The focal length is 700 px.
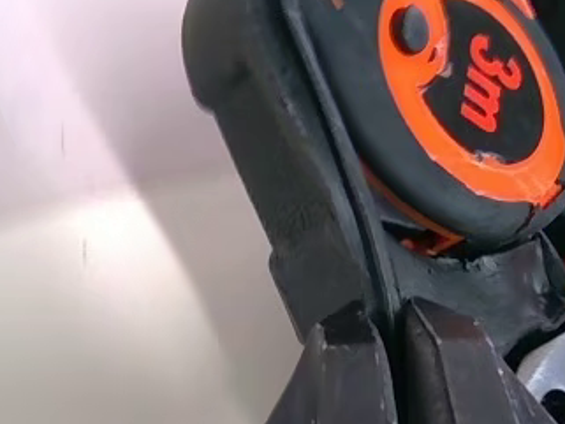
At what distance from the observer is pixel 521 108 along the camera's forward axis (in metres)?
0.12

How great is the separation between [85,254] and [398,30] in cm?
8.3

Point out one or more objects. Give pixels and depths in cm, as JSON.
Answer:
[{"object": "tape measure", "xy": [470, 85], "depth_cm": 11.6}]

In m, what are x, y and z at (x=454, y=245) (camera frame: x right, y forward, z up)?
(0.028, 0.111, -0.005)

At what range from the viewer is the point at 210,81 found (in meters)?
0.12

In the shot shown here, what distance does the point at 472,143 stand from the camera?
0.11 meters

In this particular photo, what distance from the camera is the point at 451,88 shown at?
113 millimetres

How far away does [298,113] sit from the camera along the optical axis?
9.9cm

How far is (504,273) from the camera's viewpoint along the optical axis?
0.12m

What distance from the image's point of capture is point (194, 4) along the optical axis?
4.70 inches

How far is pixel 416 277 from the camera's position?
0.11 metres

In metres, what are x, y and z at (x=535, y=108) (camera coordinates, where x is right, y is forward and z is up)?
(0.045, 0.123, 0.018)

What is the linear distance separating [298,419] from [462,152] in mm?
58
